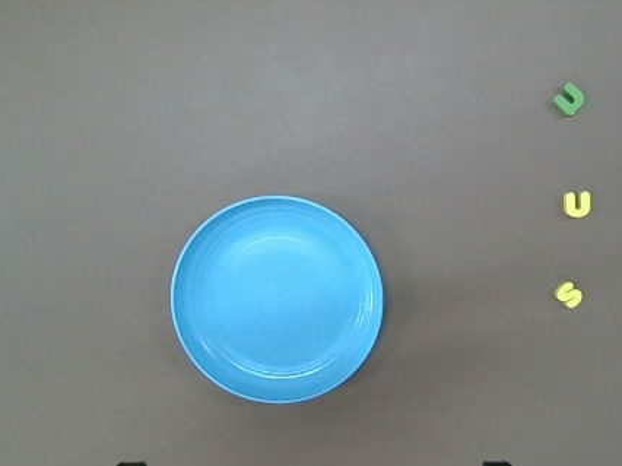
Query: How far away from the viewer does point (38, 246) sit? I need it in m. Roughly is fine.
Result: 0.56
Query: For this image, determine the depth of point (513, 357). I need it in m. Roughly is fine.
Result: 0.55
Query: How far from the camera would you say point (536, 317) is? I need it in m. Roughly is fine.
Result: 0.54
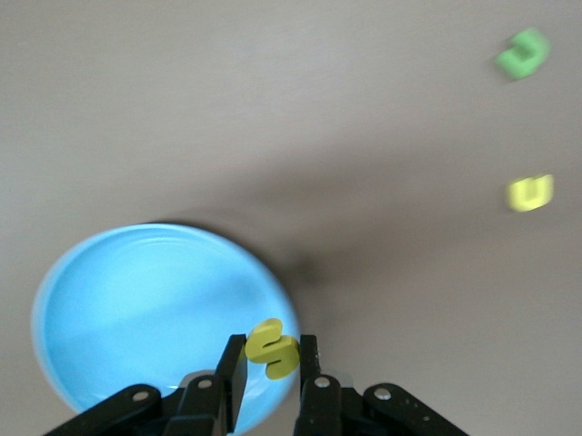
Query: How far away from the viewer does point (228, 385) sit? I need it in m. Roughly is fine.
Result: 0.13
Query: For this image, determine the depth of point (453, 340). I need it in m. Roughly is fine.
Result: 0.30
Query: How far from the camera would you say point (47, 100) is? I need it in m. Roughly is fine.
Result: 0.25
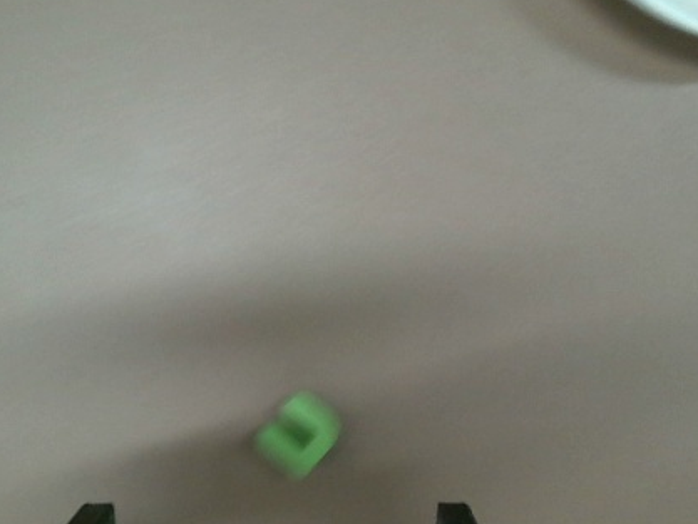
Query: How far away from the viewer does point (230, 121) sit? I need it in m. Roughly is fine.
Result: 0.24
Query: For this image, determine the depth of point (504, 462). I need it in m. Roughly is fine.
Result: 0.27
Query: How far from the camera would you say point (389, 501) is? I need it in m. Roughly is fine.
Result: 0.26
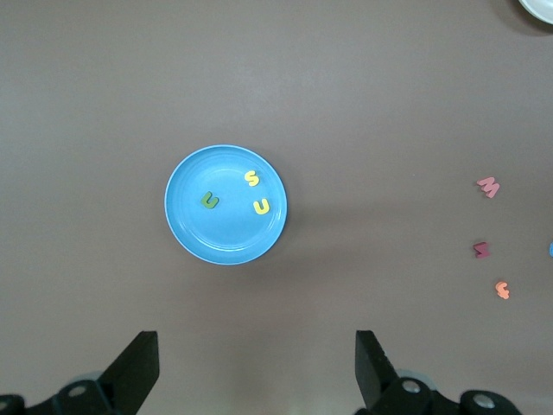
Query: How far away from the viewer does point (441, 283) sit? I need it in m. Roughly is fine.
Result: 0.59
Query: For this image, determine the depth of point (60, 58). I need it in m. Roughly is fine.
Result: 0.52
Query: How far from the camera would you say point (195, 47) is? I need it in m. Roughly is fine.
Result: 0.51
